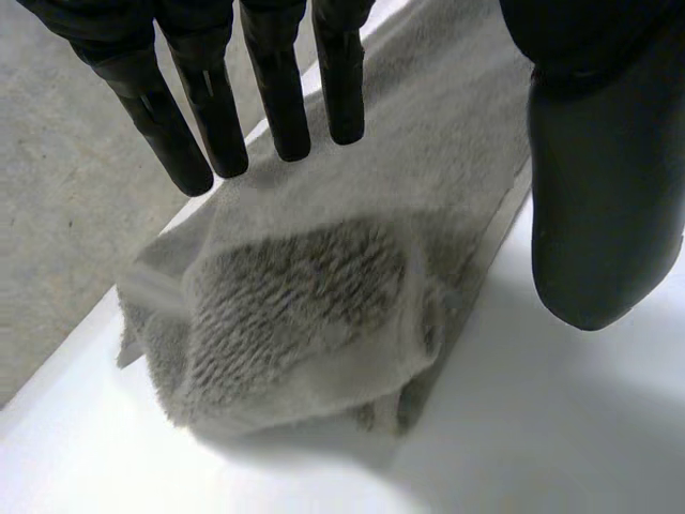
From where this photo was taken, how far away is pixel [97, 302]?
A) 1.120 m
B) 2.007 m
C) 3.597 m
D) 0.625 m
D

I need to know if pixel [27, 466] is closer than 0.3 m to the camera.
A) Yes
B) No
B

